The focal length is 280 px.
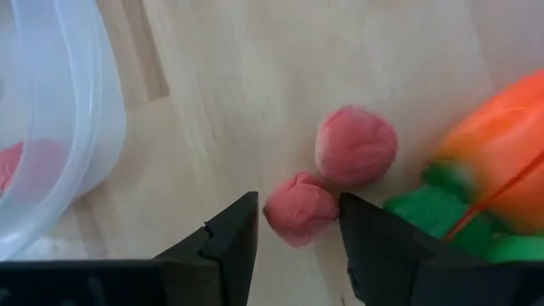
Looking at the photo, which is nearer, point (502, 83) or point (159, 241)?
point (502, 83)

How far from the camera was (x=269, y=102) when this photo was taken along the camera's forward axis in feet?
0.404

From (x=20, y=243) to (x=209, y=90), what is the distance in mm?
91

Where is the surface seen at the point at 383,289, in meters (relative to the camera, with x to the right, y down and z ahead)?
(0.029, 0.035, 0.071)

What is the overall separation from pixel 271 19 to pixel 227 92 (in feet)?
0.124

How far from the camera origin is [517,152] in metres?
0.075

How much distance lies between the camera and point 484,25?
107 millimetres

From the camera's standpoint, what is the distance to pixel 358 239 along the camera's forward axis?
8.6 centimetres

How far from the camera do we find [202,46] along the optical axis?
0.128 metres

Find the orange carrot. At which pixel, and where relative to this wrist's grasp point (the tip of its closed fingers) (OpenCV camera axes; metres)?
(501, 139), offset (0.054, -0.024, -0.032)

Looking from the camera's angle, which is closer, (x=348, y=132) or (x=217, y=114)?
(x=348, y=132)

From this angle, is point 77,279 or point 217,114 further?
point 217,114

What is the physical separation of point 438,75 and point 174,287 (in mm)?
120

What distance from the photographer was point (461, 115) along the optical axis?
109 mm

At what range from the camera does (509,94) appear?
0.283 ft

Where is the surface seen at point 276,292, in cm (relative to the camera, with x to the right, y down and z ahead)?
(0.1, 6.1, 12.2)

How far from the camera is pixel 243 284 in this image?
7.8cm

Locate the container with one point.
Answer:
(64, 127)

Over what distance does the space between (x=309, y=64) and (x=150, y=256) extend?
0.384 feet
